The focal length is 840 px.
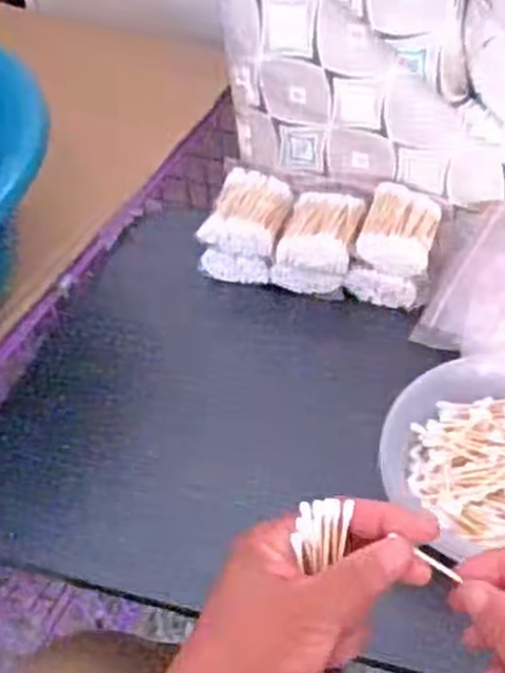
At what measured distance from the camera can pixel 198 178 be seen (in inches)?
36.12

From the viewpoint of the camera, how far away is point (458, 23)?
614mm

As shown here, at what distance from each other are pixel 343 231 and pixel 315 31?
0.15 metres

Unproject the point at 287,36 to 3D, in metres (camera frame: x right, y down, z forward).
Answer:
(0.030, -0.218, 0.669)

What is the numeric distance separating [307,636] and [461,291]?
389 millimetres

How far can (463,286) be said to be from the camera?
2.189 ft

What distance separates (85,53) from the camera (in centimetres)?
107.4

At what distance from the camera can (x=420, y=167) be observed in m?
0.70

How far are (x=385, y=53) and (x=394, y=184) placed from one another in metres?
0.11

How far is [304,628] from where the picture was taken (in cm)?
34.5

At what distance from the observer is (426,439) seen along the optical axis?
547 millimetres

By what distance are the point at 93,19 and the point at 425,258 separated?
557 millimetres

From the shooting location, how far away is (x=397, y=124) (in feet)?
2.24

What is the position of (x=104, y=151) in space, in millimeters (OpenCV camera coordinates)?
(-176, -220, 1117)

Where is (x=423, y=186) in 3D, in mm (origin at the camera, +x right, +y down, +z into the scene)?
(143, -122, 712)

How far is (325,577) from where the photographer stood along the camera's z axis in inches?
13.77
